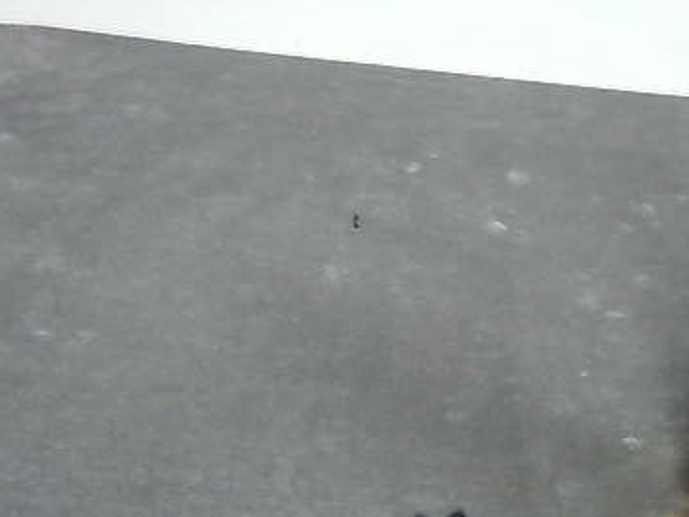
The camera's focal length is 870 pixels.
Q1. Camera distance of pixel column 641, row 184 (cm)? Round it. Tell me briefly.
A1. Pixel column 641, row 184 sits 54 centimeters from the camera.

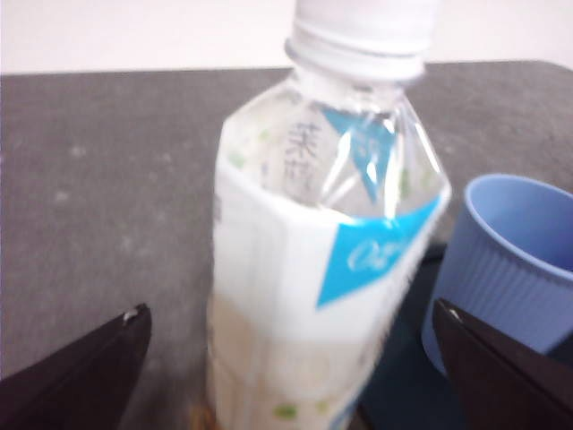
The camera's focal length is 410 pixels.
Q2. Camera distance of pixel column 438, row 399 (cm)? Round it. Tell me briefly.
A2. Pixel column 438, row 399 sits 24 centimeters from the camera.

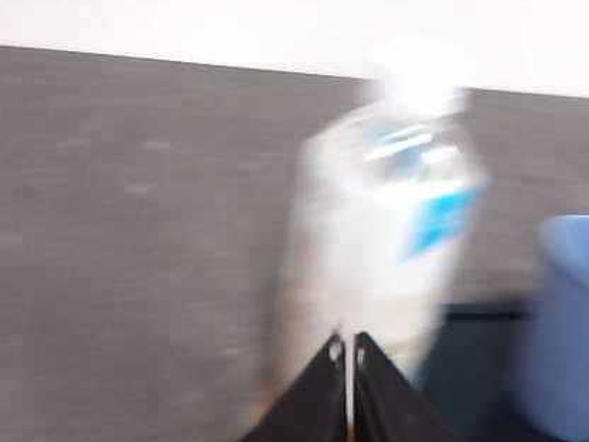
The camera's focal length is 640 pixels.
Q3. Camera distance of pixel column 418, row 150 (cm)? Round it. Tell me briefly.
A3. Pixel column 418, row 150 sits 23 centimeters from the camera.

